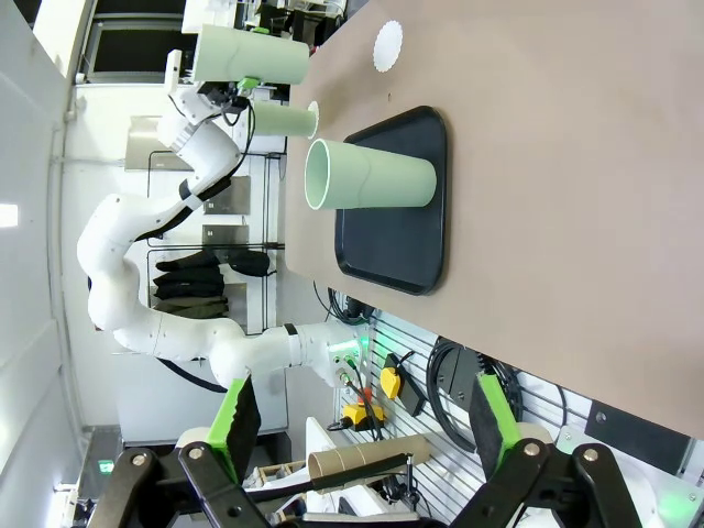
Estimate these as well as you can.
How far from the camera would you say the spot at (505, 124) is?
Answer:
approx. 396 millimetres
Which is closest to the camera between the spot at (329, 65) and the spot at (345, 482)?
Answer:
the spot at (345, 482)
Identify the one closer to the camera: the spot at (622, 30) or the spot at (254, 266).
Answer:
the spot at (622, 30)
What's the camera's distance to the spot at (20, 294)?
Answer:
approx. 2604 millimetres
How far is the spot at (128, 373) from me, looking through this camera?
Answer:
approx. 3768 millimetres
Determine the distance from the spot at (329, 65) to the spot at (20, 294).
Answer:
approx. 3411 millimetres
